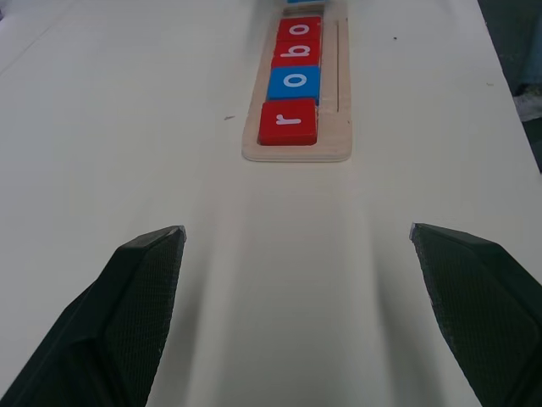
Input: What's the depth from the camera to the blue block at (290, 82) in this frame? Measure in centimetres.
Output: Looks like 22.4 cm.
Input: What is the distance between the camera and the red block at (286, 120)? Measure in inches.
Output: I'd estimate 8.0 in.
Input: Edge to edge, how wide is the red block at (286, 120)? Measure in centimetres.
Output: Approximately 3.4 cm.
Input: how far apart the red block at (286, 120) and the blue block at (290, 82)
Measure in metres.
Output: 0.038 m or so.
